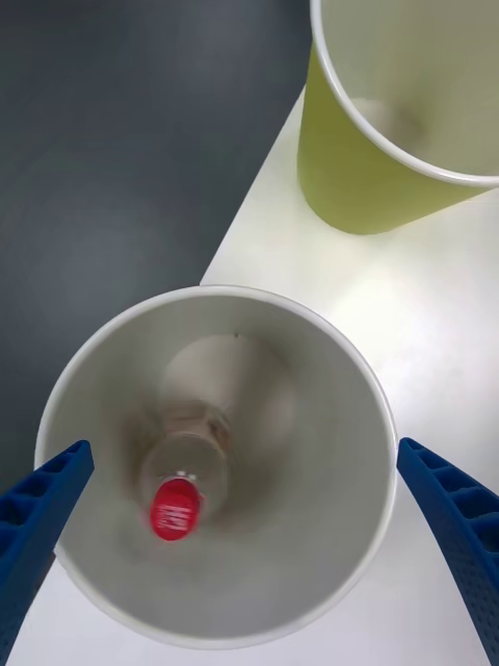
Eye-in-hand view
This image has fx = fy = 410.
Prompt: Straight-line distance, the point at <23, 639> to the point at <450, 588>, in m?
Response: It comes to 0.496 m.

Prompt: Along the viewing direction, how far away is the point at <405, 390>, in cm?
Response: It's roughly 46.9 cm from the lens.

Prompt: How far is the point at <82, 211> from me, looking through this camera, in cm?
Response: About 46.9 cm from the camera.

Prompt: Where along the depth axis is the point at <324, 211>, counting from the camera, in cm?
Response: It's 43.6 cm away.

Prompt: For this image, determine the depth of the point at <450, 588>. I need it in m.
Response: Estimated at 0.469 m.

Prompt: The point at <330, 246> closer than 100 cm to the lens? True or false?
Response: True

